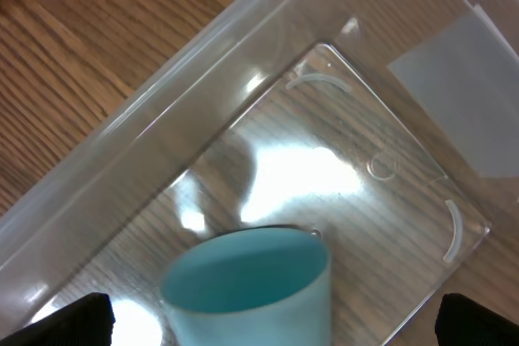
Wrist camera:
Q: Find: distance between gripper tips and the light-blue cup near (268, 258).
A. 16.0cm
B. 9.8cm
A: B
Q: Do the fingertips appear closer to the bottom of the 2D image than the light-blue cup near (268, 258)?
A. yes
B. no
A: A
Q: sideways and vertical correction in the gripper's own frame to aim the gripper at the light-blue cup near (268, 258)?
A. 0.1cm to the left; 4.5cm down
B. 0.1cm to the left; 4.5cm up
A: A
